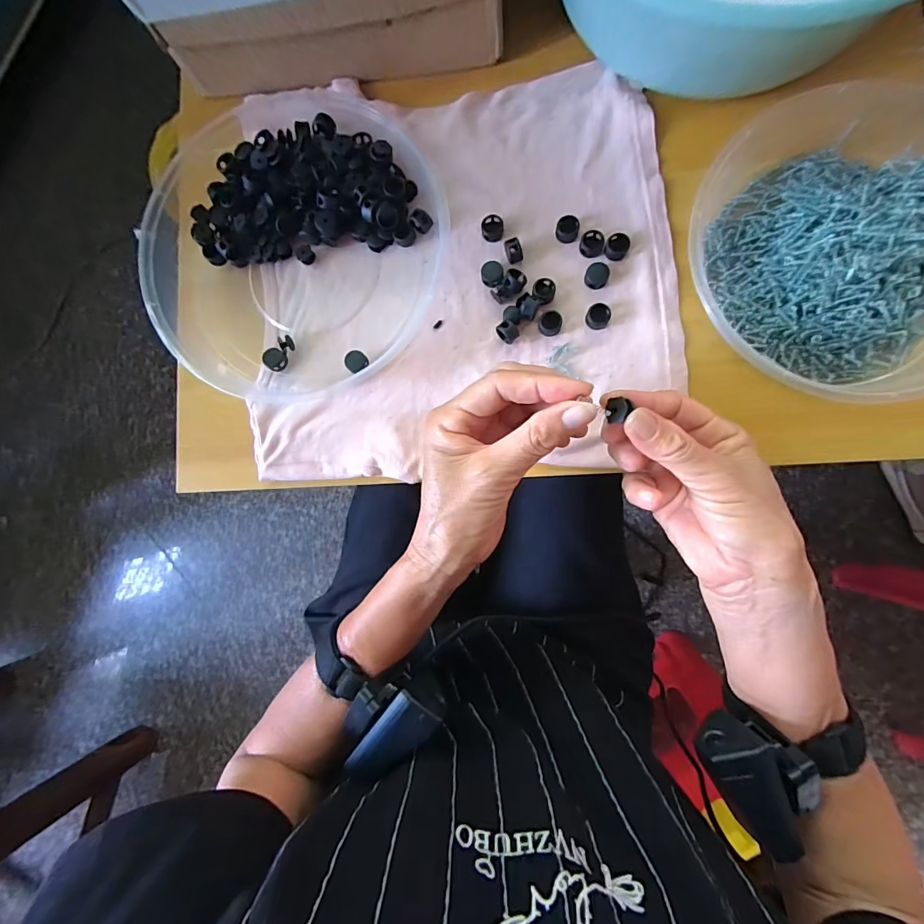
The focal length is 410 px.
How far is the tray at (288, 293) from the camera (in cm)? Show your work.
Opposite edges: (136, 234), (447, 234)
Real size ≈ 24.2 cm
Size in the image = 447 − 136 = 311 px
Depth = focal length × real size / size in the image = 410 × 24.2 / 311 = 31.9 cm
